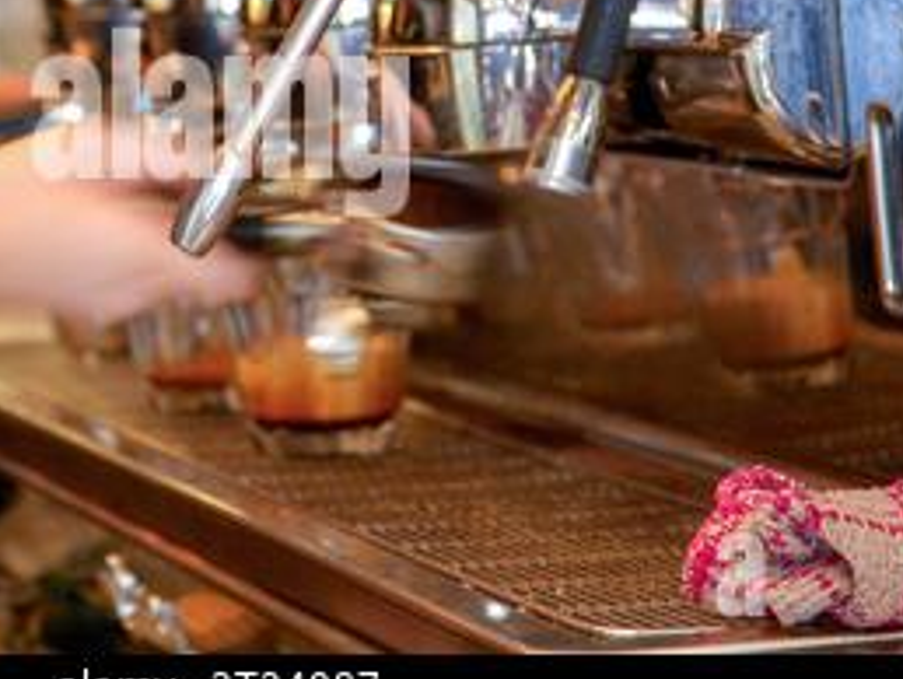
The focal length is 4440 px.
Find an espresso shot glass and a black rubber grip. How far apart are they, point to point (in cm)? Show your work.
Espresso shot glass: at (316, 369), depth: about 164.4 cm
Black rubber grip: at (603, 29), depth: about 136.4 cm
Offset in the image plane: about 14.3 cm
Depth offset = 164.4 - 136.4 = 28.0 cm
Total distance = sqrt(offset in the image plane^2 + depth offset^2) = sqrt(14.3^2 + 28.0^2) = 31.4 cm
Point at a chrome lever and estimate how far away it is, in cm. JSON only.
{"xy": [887, 215], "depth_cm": 146.1}
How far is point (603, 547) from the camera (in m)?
1.469
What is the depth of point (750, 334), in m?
1.605
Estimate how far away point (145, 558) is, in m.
1.627
